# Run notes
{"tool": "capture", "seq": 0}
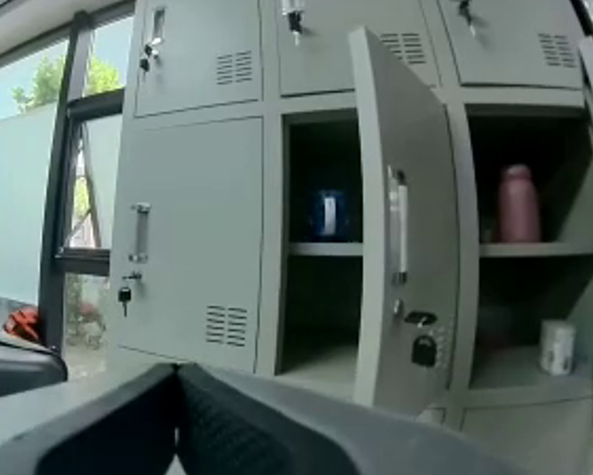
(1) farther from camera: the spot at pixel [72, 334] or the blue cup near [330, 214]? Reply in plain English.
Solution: Looking at the spot at pixel [72, 334] and the blue cup near [330, 214], the one further back is the spot at pixel [72, 334].
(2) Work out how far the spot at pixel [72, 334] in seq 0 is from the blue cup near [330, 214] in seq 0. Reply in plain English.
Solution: The real-world distance between the spot at pixel [72, 334] in seq 0 and the blue cup near [330, 214] in seq 0 is approximately 155.3 centimetres.
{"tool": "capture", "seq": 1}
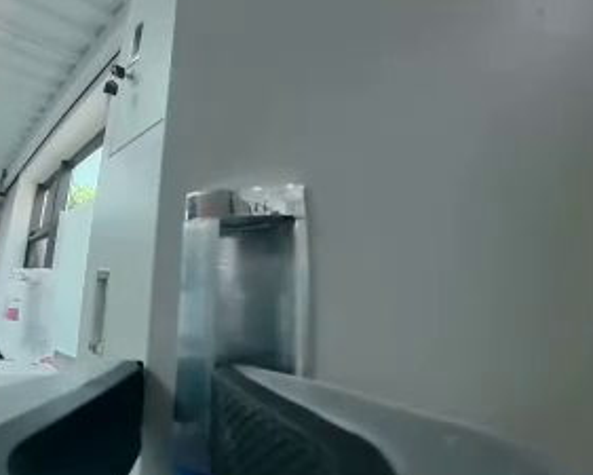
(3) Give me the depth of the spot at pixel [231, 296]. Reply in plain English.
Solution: The distance between the lens and the spot at pixel [231, 296] is 11.3 centimetres.
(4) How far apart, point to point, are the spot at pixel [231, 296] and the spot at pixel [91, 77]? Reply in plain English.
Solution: The distance separating the spot at pixel [231, 296] and the spot at pixel [91, 77] is roughly 236.2 centimetres.
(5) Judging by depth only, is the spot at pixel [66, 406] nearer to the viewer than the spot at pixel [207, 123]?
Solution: yes
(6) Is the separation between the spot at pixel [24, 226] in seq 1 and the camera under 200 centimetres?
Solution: no
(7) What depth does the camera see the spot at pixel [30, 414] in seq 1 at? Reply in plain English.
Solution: The spot at pixel [30, 414] in seq 1 lies at roughly 5.1 centimetres from the camera.
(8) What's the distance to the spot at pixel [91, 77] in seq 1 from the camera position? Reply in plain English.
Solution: From where the picture was taken, the spot at pixel [91, 77] in seq 1 is about 170.4 centimetres away.
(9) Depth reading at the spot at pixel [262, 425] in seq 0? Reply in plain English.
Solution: The depth of the spot at pixel [262, 425] in seq 0 is 7.6 centimetres.
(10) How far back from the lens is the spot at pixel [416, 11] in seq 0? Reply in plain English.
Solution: The spot at pixel [416, 11] in seq 0 sits 50.4 centimetres from the camera.
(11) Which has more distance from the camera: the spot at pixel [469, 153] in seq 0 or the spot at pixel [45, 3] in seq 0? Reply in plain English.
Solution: Of the spot at pixel [45, 3] in seq 0 and the spot at pixel [469, 153] in seq 0, the camera is farther from the spot at pixel [45, 3] in seq 0.
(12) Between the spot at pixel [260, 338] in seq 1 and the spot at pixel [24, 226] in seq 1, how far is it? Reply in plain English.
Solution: The actual distance between the spot at pixel [24, 226] in seq 1 and the spot at pixel [260, 338] in seq 1 is close to 402.8 centimetres.
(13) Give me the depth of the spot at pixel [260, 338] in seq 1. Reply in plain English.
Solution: The depth of the spot at pixel [260, 338] in seq 1 is 11.5 centimetres.
